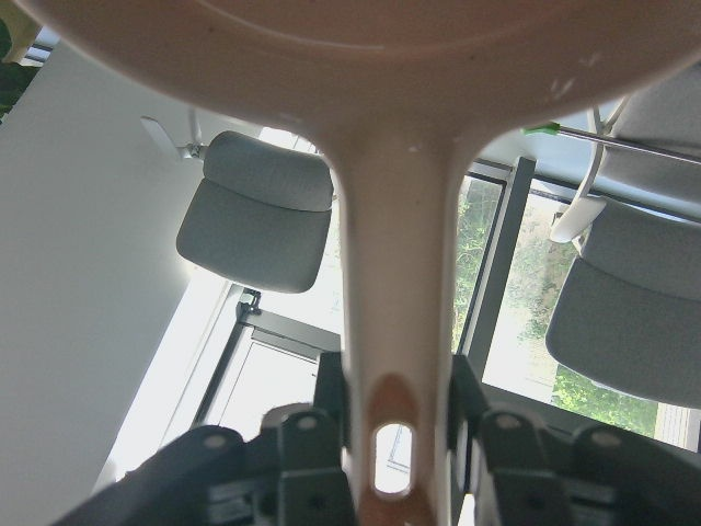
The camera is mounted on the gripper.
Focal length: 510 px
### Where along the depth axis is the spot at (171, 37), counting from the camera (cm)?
13.0 cm.

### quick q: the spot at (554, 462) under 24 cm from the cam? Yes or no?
Yes.

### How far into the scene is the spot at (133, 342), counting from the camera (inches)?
74.0 in.

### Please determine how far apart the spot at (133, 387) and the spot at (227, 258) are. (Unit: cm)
58.5 cm.

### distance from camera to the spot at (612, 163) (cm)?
112.8 cm.

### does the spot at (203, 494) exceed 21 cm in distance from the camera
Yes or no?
No.

